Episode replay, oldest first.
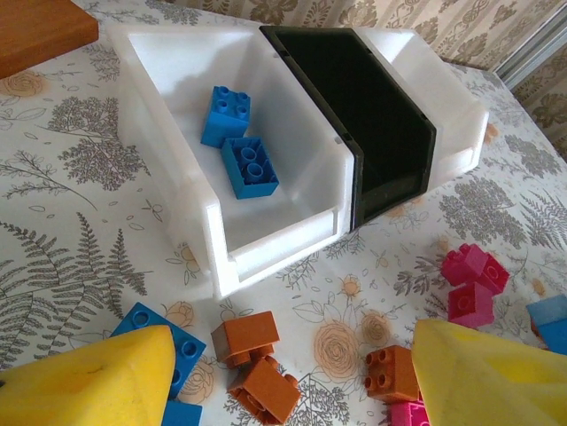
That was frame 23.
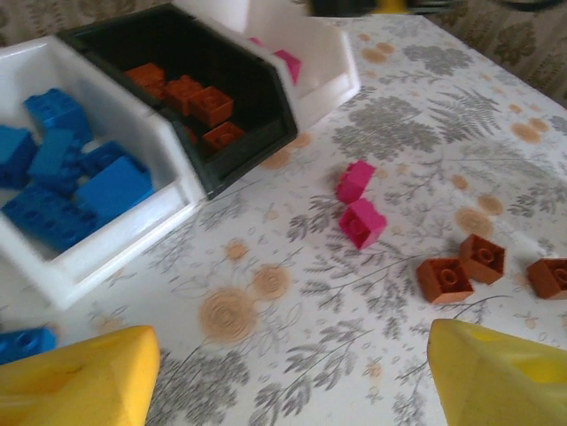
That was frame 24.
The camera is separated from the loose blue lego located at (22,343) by 197 millimetres.
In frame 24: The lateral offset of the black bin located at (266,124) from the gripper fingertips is 21 millimetres left.
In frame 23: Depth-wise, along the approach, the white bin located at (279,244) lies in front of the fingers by 129 millimetres.
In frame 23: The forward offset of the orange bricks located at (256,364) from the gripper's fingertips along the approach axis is 69 millimetres.
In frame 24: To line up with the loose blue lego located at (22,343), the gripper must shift left.
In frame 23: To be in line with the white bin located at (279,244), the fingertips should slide 7 millimetres left.
